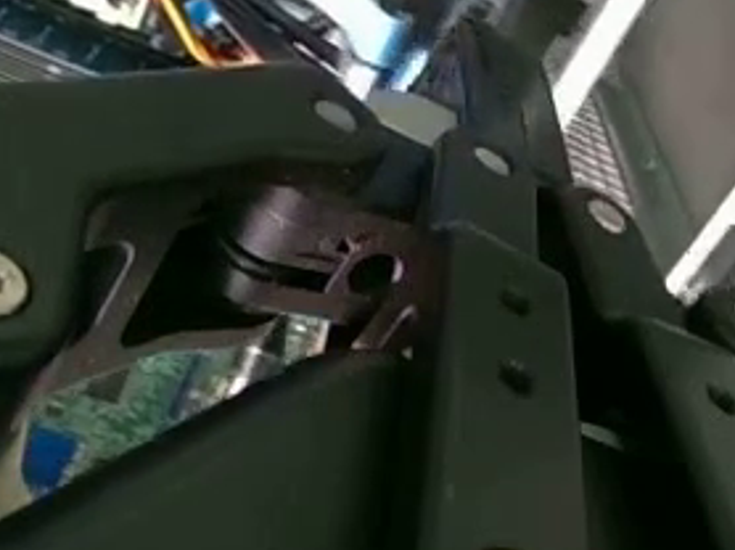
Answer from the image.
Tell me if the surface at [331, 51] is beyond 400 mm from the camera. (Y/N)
N.
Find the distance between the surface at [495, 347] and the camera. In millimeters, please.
Approximately 89 mm.
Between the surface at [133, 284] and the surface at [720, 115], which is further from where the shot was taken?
The surface at [720, 115].
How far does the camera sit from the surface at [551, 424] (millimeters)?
Approximately 84 mm.
